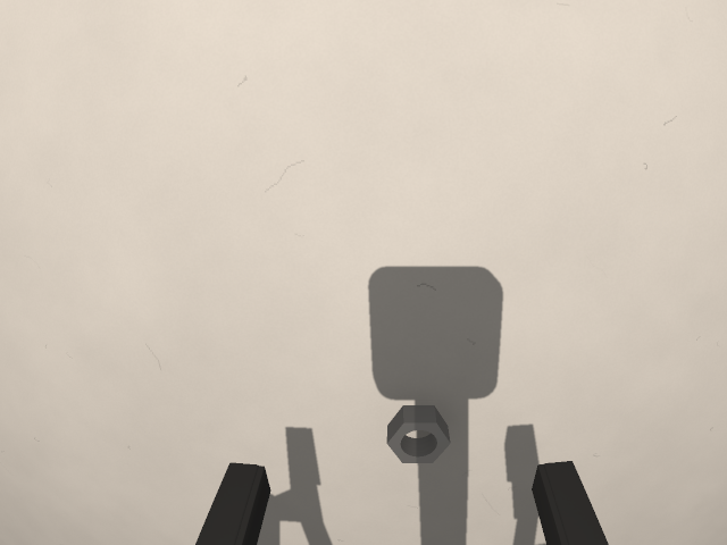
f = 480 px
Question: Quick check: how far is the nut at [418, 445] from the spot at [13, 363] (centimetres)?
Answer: 17.7cm

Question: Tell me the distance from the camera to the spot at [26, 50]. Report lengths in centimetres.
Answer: 12.5cm

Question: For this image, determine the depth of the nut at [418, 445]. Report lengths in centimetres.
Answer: 16.8cm

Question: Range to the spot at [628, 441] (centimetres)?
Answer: 17.0cm

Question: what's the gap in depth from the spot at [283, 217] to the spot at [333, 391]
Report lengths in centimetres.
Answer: 2.3cm

